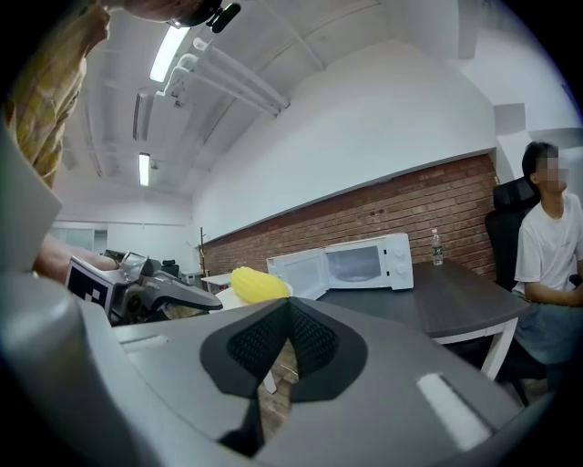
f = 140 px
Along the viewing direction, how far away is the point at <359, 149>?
942 mm
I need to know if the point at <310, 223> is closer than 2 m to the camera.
Yes
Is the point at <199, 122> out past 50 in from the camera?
Yes
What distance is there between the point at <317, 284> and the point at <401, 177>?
1010 mm
